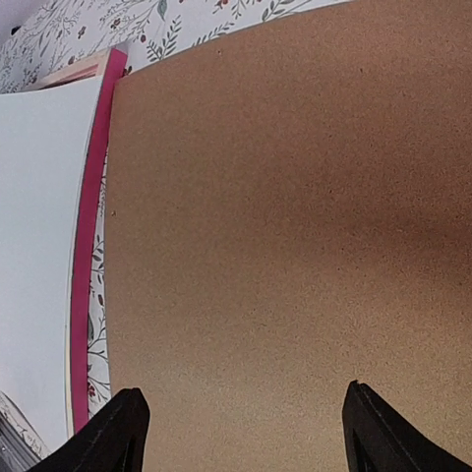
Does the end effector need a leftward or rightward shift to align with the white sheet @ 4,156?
Left
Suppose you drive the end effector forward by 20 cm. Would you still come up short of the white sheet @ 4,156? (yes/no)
Yes
